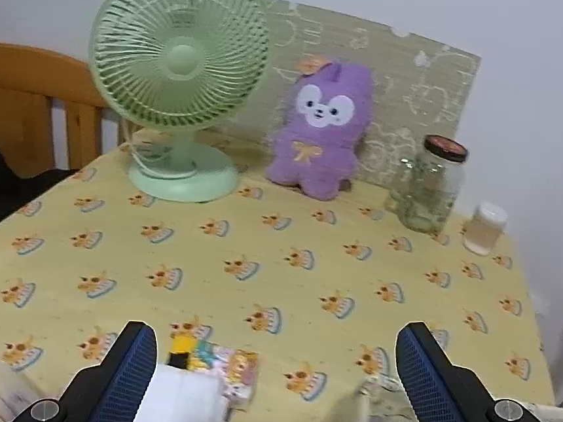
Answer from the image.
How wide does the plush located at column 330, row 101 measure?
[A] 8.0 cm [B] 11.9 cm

[B] 11.9 cm

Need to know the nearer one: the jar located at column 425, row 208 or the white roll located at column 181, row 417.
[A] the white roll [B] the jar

[A] the white roll

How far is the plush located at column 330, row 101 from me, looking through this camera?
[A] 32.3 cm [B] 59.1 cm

[B] 59.1 cm

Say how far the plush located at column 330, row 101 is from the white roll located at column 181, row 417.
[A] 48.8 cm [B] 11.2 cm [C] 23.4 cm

[A] 48.8 cm

